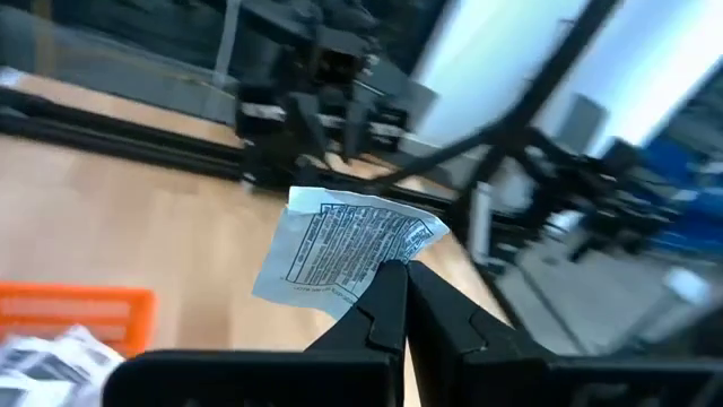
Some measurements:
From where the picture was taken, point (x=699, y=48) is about 276 centimetres away.
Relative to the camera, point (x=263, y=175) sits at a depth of 56 centimetres.
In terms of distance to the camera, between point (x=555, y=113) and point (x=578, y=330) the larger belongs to point (x=555, y=113).
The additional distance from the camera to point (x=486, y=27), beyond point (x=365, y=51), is 240 centimetres.
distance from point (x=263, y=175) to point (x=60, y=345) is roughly 33 centimetres
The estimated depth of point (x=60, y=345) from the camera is 27 centimetres.
